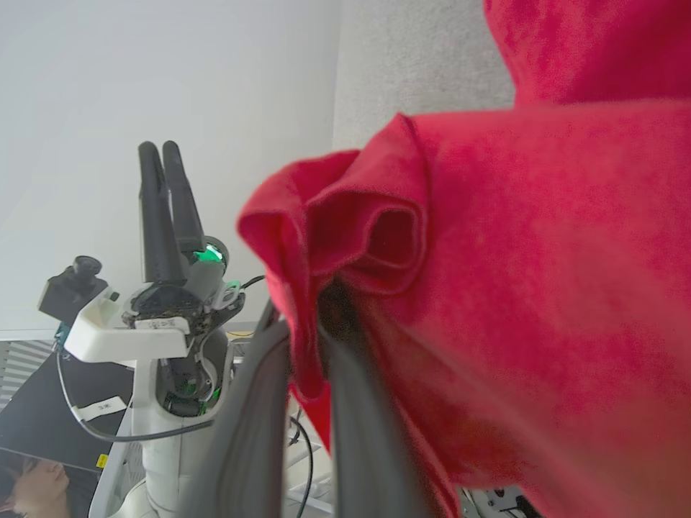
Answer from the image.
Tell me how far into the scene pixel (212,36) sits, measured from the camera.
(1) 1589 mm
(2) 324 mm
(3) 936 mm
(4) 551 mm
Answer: 4
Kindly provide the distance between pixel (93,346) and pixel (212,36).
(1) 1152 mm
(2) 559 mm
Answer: 2
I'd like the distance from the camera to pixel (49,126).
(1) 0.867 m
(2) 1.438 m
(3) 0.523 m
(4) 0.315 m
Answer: 3
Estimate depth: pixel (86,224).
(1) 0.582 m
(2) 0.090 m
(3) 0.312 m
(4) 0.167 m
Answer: 1
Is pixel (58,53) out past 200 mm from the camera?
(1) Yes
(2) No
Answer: 1
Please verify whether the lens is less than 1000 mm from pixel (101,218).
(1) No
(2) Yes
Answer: 2
